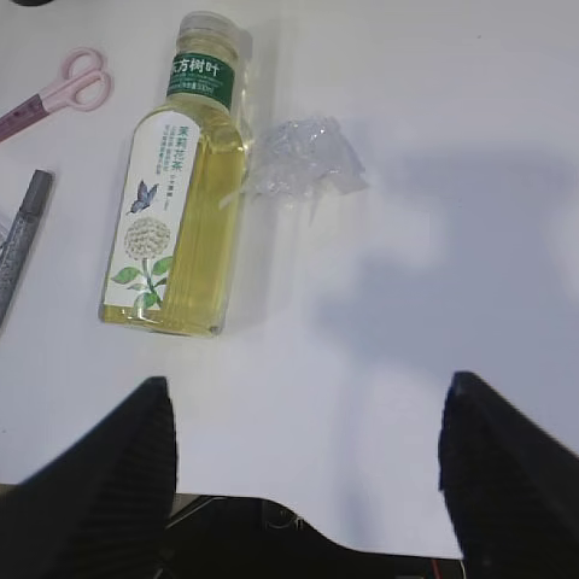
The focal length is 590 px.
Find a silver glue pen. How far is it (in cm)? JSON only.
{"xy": [12, 253], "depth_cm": 42.3}
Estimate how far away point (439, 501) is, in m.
0.321
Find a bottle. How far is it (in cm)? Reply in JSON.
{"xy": [175, 205], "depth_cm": 33.5}
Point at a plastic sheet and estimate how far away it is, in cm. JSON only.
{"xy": [302, 157], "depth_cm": 34.5}
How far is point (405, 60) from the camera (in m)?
0.383
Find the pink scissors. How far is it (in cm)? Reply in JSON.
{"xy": [42, 97], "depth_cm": 45.2}
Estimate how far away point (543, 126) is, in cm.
34.8
